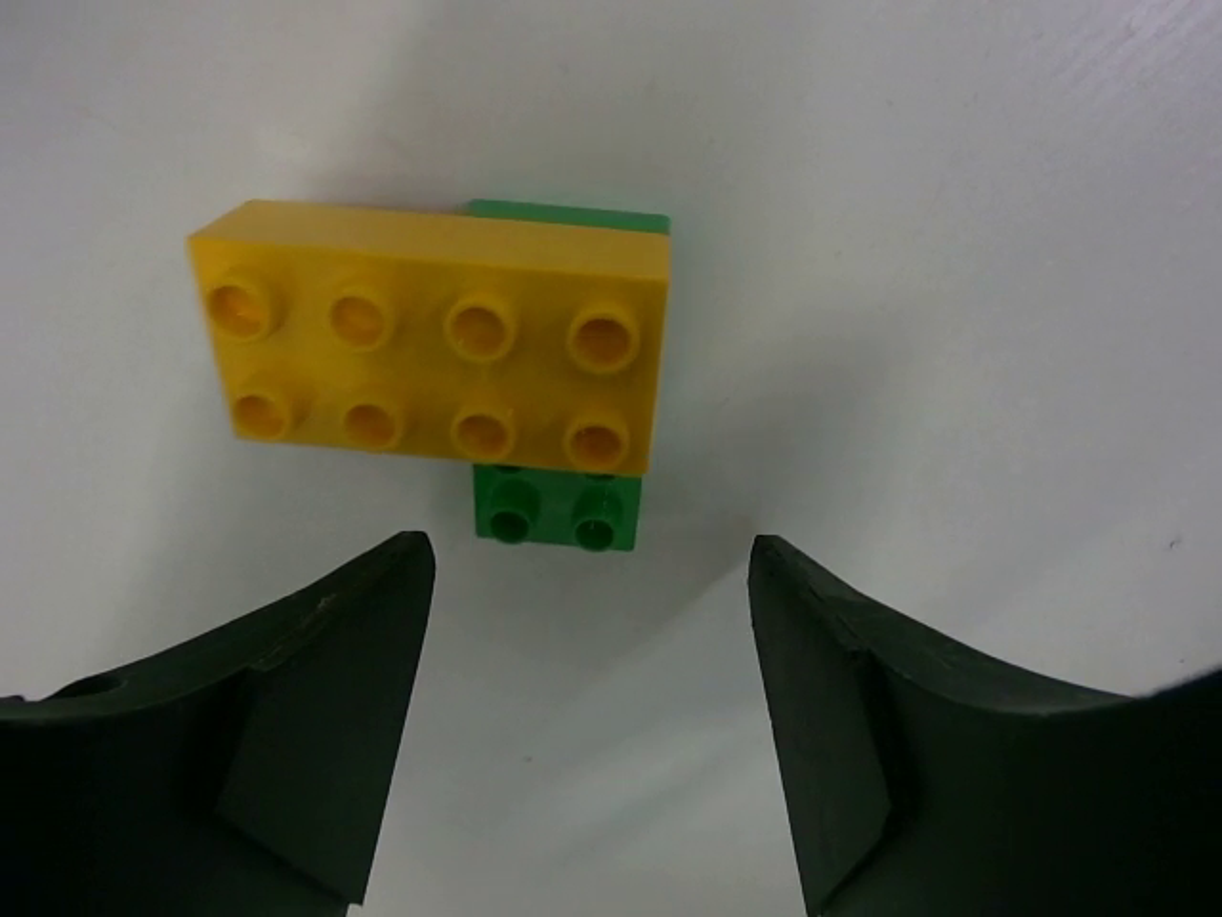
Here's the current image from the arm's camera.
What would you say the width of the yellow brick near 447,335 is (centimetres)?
roughly 3.5 centimetres
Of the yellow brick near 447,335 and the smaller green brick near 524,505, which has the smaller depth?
The yellow brick sits closer.
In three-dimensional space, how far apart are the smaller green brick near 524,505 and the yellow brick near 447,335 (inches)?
The distance is about 1.9 inches.
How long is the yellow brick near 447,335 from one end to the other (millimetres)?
I make the yellow brick near 447,335 about 61 millimetres.
